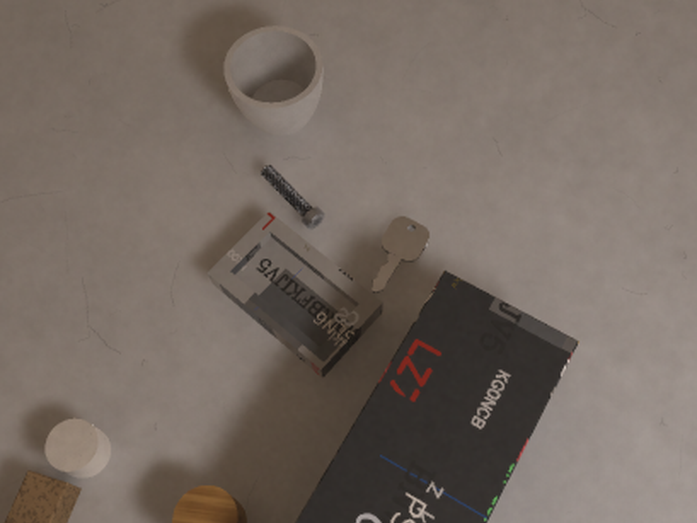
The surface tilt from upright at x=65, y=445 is 90 degrees.
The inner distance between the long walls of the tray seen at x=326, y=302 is 3.0 cm.
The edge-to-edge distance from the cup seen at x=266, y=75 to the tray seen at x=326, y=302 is 5.1 cm.
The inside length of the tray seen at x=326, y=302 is 6.3 cm.
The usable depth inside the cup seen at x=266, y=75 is 3.7 cm.
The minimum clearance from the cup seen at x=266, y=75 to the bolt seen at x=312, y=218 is 2.0 cm.
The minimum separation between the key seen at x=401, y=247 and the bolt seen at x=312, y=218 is 3.4 cm.
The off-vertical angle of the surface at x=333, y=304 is 89 degrees.
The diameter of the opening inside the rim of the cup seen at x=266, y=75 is 4.7 cm.
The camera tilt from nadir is 23 degrees.
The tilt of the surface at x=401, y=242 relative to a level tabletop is 0 degrees.
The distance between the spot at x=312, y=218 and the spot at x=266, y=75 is 9.9 cm.
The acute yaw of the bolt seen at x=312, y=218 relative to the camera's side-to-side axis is 48 degrees.
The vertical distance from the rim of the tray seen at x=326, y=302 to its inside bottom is 0.8 cm.
